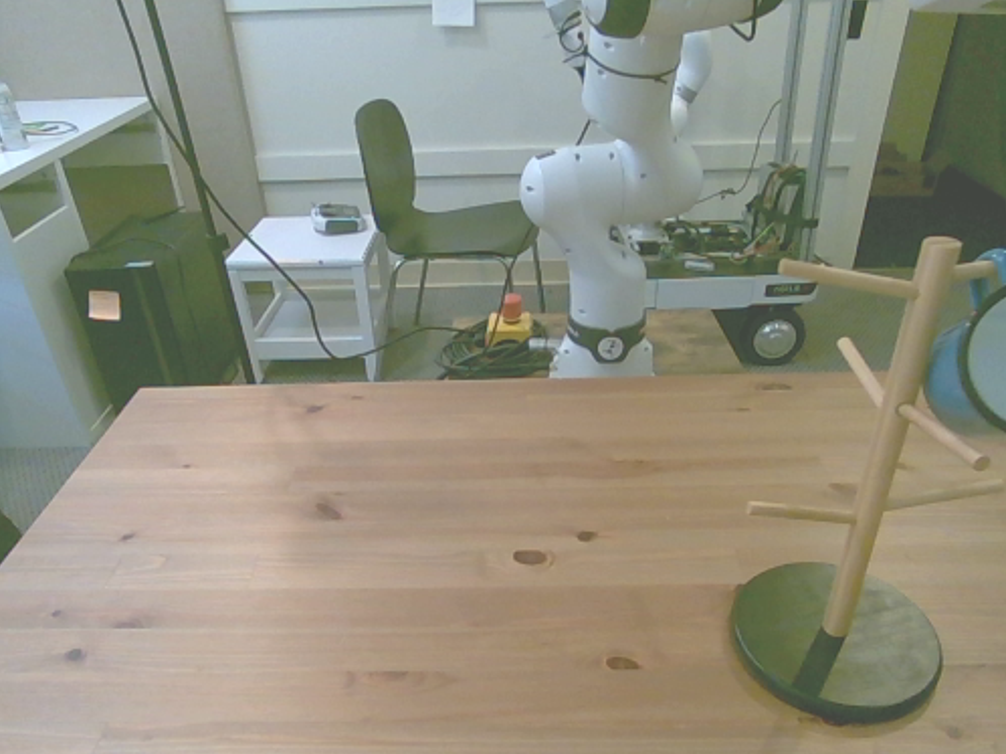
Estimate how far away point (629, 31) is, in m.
0.779
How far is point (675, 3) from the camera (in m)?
0.751
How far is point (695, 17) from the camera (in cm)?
77.3
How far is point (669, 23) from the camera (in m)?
0.774
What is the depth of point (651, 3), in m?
0.746
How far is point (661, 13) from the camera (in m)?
0.759
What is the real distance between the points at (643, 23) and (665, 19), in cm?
2.2
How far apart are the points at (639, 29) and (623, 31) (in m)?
0.016
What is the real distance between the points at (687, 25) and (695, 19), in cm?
1.1
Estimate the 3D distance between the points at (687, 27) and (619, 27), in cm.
7.6
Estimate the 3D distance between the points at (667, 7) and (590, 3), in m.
0.074
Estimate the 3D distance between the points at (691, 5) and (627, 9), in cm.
6.6
